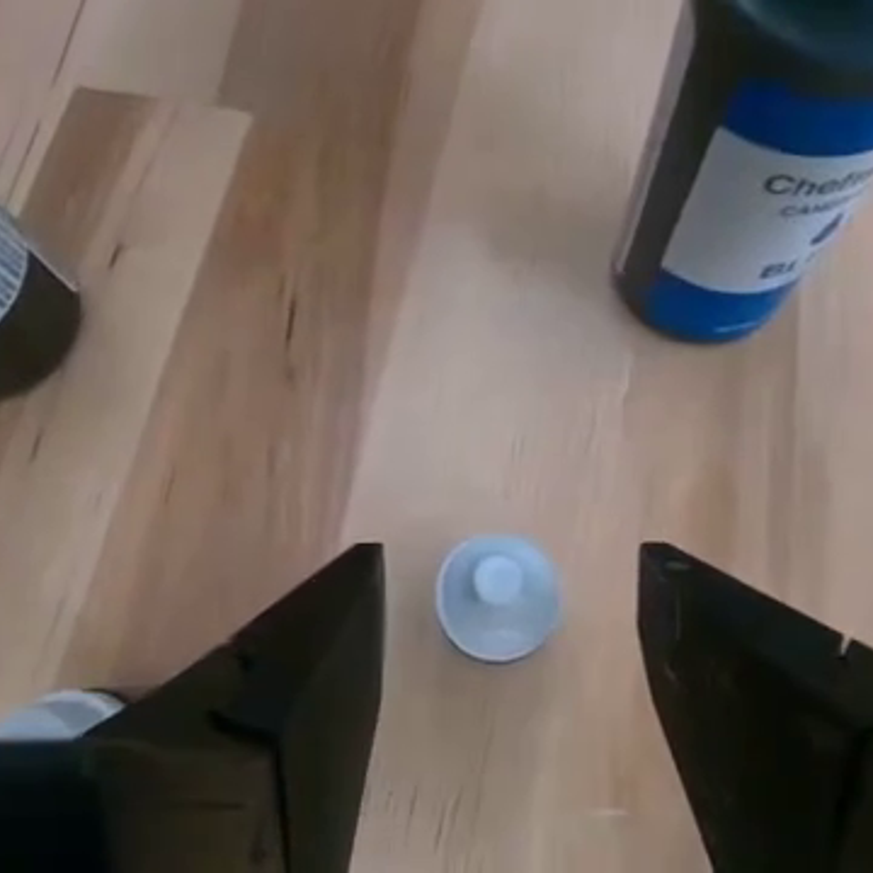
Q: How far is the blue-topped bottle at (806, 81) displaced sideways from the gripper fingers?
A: Best guess: 3.1 centimetres right.
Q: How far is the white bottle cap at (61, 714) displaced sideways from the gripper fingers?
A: Best guess: 6.3 centimetres left.
